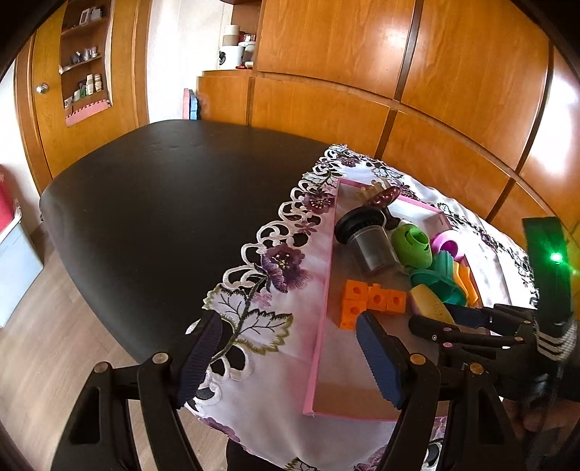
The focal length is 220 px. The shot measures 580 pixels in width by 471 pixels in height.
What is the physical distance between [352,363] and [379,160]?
18.46 inches

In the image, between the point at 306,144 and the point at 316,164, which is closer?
the point at 316,164

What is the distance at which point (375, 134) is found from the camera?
47.3 cm

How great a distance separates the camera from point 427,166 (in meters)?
0.46

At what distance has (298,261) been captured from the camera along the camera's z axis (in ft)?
0.76

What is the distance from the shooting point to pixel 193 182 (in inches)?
12.80

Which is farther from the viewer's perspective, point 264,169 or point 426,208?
point 264,169

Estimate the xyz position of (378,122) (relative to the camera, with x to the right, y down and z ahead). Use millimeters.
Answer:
(222, -322, 449)

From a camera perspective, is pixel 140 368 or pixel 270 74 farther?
pixel 270 74

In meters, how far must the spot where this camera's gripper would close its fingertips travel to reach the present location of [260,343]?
0.06

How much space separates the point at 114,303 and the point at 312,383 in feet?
0.68

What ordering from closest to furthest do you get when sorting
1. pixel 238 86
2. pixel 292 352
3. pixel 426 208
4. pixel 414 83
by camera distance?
pixel 292 352 → pixel 426 208 → pixel 414 83 → pixel 238 86

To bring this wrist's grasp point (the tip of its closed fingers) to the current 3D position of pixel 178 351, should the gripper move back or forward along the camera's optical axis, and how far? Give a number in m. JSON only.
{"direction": "back", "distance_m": 0.057}

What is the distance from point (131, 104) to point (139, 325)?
182.9cm

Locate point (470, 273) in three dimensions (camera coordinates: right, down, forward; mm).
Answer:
(229, 26, 210)

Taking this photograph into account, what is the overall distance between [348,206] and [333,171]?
0.12 meters

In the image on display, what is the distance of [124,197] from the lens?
288 mm

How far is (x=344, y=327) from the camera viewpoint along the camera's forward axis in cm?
17.9

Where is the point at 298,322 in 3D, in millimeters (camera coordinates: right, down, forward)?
(9, 59, 184)

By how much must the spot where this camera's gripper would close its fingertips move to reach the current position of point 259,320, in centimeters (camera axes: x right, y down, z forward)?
(-2.4, 2.2, 5.0)

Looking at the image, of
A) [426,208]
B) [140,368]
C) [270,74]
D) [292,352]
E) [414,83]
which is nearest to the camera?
[140,368]

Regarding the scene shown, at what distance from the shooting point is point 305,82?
44.8 centimetres

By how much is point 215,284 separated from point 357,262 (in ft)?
0.46

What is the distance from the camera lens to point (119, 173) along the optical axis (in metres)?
0.34

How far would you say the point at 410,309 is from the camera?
0.632 feet

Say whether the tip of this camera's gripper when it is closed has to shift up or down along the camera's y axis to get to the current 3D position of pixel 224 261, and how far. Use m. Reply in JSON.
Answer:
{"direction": "up", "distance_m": 0.026}

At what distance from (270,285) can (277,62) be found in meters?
0.58
